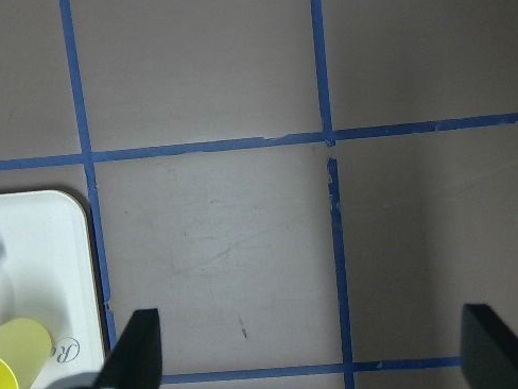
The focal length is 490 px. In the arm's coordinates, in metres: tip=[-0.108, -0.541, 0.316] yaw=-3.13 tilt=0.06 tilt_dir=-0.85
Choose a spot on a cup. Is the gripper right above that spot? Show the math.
Cup: at (4, 360)
Going straight down, the gripper lands at: (298, 175)
Error right in the picture ≈ -0.264 m
Error up in the picture ≈ -0.150 m
Picture right, in the arm's axes = (cos(yaw), sin(yaw)) = (cos(-3.13), sin(-3.13)) = (-1.000, -0.012)
Picture up, in the arm's axes = (-sin(yaw), cos(yaw)) = (0.012, -1.000)
Move = error right × picture right + error up × picture up = -0.264 × (-1.000, -0.012) + (-0.150) × (0.012, -1.000) = (0.262, 0.153) m
Target = tip + move = (-0.108, -0.541) + (0.262, 0.153) = (0.154, -0.388) m
Distance to move = √(0.262² + 0.153²) = 0.303 m
Lined up (within 0.02 m)? 0.303 ≥ 0.02, so no
